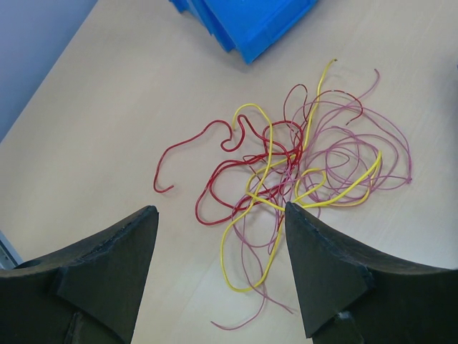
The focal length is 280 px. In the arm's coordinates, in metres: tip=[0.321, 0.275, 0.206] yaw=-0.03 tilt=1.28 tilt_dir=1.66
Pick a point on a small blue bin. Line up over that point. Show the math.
Small blue bin: at (245, 25)
Going straight down, the gripper lands at: (286, 249)
Error right in the picture ≈ -0.011 m
Error up in the picture ≈ 0.246 m
Picture right, in the arm's axes = (cos(yaw), sin(yaw)) = (cos(-0.03), sin(-0.03)) = (1.000, -0.030)
Picture up, in the arm's axes = (-sin(yaw), cos(yaw)) = (0.030, 1.000)
Move = error right × picture right + error up × picture up = -0.011 × (1.000, -0.030) + 0.246 × (0.030, 1.000) = (-0.004, 0.246) m
Target = tip + move = (0.321, 0.275) + (-0.004, 0.246) = (0.317, 0.521) m
Distance to move = √((-0.004)² + 0.246²) = 0.246 m
Lined up before the move (within 0.02 m)? 0.246 ≥ 0.02, so no
